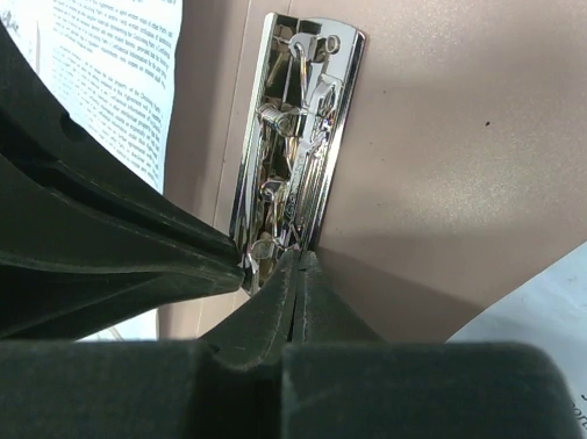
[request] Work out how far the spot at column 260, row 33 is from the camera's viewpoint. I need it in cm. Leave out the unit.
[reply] 15.4
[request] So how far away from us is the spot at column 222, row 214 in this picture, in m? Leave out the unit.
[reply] 0.184
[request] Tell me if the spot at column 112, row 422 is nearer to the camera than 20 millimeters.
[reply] no
